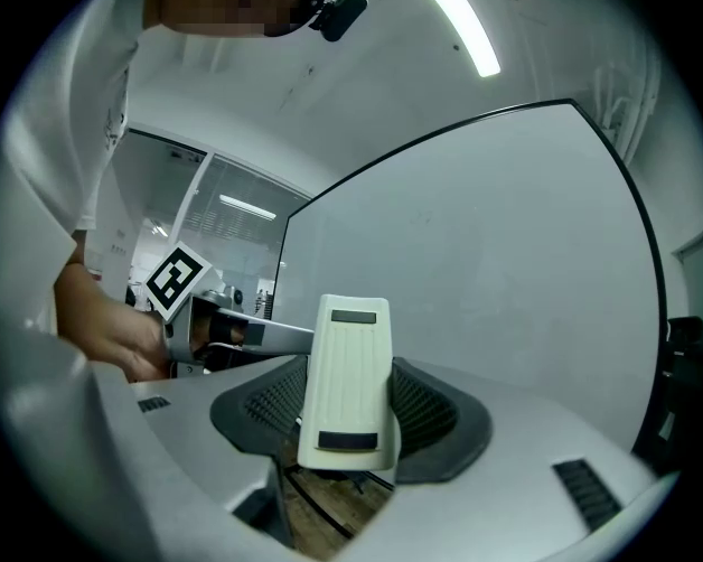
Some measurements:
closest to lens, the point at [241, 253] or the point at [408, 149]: the point at [408, 149]
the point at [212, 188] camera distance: 1096 mm
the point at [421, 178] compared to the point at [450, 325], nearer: the point at [450, 325]
